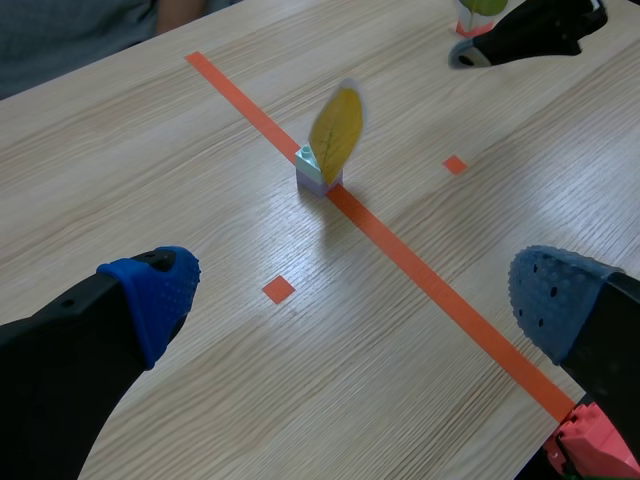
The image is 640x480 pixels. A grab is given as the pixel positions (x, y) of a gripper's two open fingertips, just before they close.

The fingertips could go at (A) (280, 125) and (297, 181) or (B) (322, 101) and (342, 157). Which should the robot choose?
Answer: B

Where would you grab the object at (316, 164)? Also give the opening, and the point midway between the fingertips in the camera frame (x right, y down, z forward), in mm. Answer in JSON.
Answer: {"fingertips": [[298, 137], [379, 121]], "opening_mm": 67, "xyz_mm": [13, -96, 318]}

